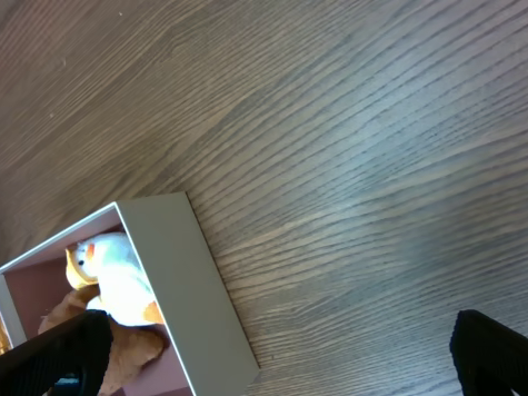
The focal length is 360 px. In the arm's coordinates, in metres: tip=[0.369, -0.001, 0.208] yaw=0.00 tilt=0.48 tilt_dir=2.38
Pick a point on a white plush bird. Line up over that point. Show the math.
White plush bird: at (102, 260)
Where the gripper would land: (369, 216)
Offset right in the image ~ -0.236 m
Offset up in the image ~ -0.050 m
Image right, in the arm's axes = (cos(yaw), sin(yaw)) = (cos(0.00), sin(0.00)) = (1.000, 0.000)
Image up, in the arm's axes = (-sin(yaw), cos(yaw)) = (0.000, 1.000)
Move = offset right * image right + offset up * image up = -0.236 * (1.000, 0.000) + (-0.050) * (0.000, 1.000) = (-0.236, -0.050) m
Target = tip + move = (0.369, -0.001) + (-0.236, -0.050) = (0.133, -0.051) m
Length of the move = sqrt((-0.236)**2 + (-0.050)**2) = 0.241 m
Lined up to begin with (within 0.02 m)? 0.241 >= 0.02, so no
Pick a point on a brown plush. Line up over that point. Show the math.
Brown plush: at (137, 346)
Where the gripper would land: (369, 216)
Offset right in the image ~ -0.219 m
Offset up in the image ~ -0.142 m
Image right, in the arm's axes = (cos(yaw), sin(yaw)) = (cos(0.00), sin(0.00)) = (1.000, 0.000)
Image up, in the arm's axes = (-sin(yaw), cos(yaw)) = (0.000, 1.000)
Move = offset right * image right + offset up * image up = -0.219 * (1.000, 0.000) + (-0.142) * (0.000, 1.000) = (-0.219, -0.142) m
Target = tip + move = (0.369, -0.001) + (-0.219, -0.142) = (0.150, -0.143) m
Length of the move = sqrt((-0.219)**2 + (-0.142)**2) = 0.261 m
Lined up to begin with (within 0.02 m)? 0.261 >= 0.02, so no
